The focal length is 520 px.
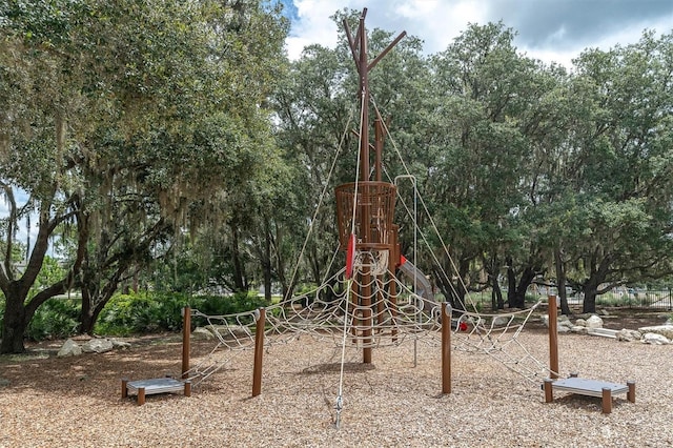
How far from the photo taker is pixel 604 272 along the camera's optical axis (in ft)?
48.2

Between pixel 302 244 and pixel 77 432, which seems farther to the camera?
pixel 302 244

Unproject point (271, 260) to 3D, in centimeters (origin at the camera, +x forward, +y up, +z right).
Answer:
(1789, -126, -224)

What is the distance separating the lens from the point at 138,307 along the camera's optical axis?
12773 mm

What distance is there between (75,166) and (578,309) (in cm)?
1738

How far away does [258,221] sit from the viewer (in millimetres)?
12672

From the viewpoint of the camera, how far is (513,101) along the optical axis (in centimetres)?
1285

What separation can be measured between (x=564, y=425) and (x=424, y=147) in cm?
1008

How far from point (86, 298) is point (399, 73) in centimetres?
910

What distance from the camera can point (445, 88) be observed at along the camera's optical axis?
1470cm

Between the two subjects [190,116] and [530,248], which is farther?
[530,248]

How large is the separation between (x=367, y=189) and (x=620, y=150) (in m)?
10.2

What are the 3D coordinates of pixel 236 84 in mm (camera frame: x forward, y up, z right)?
(7062, 1907, -1375)

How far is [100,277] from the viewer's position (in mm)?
10898

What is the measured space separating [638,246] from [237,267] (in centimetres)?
1192

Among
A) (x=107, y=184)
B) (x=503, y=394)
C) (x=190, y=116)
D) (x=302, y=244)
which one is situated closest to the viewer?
(x=503, y=394)

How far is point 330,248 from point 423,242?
331 centimetres

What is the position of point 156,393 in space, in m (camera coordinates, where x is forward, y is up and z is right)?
(5.20, -1.71, -1.82)

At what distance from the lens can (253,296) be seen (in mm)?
16703

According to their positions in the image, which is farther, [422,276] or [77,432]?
[422,276]

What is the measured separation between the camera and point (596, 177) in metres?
13.1

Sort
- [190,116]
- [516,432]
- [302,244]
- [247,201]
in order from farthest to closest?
[302,244], [247,201], [190,116], [516,432]

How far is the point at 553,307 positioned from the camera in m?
5.02
